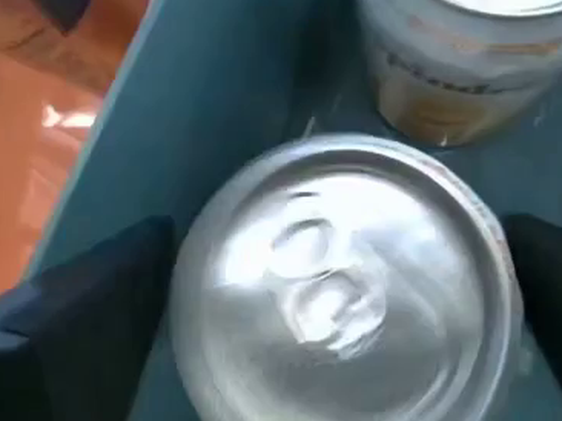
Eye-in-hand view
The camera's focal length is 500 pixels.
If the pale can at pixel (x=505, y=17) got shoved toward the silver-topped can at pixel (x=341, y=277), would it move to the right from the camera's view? No
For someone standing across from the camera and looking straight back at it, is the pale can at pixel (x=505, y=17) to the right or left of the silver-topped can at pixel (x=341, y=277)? Left
